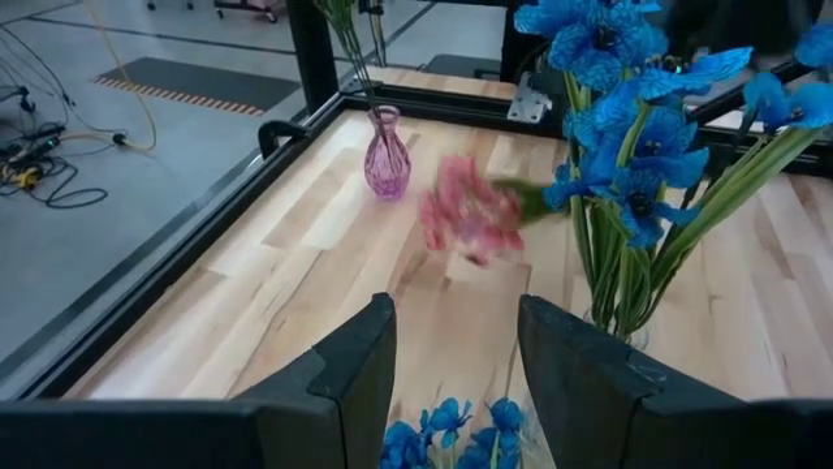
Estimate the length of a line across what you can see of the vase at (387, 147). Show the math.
Real span ≈ 11.7 cm
Edges: (387, 106), (387, 199)
Span in the image = 199 - 106 = 93 px
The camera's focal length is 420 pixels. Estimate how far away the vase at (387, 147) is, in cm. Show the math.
Depth = focal length · real span / span in the image = 420 · 11.7 / 93 = 52.8 cm
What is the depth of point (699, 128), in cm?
62.4
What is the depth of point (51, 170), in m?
2.181
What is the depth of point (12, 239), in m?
1.802
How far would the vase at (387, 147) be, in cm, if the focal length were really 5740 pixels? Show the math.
Depth = focal length · real span / span in the image = 5740 · 11.7 / 93 = 722.1 cm
